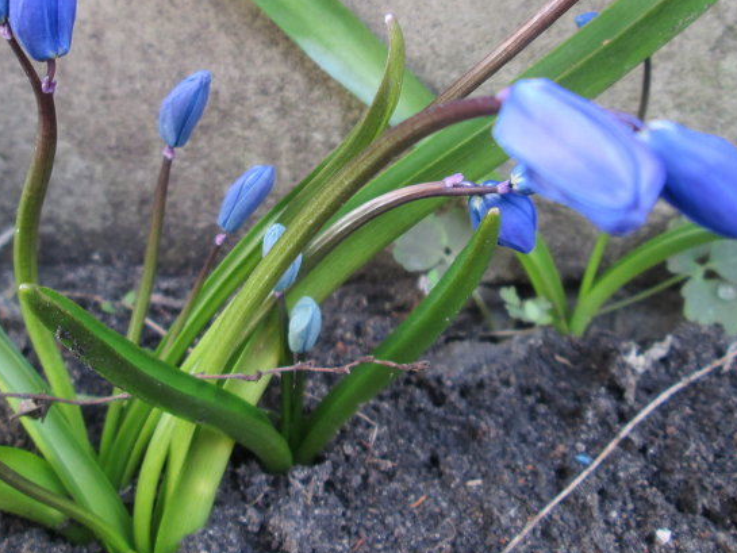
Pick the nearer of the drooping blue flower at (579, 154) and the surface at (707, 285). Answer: the drooping blue flower at (579, 154)
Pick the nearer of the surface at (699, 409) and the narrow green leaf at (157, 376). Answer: the narrow green leaf at (157, 376)
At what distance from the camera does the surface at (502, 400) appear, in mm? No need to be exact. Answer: 193 millimetres
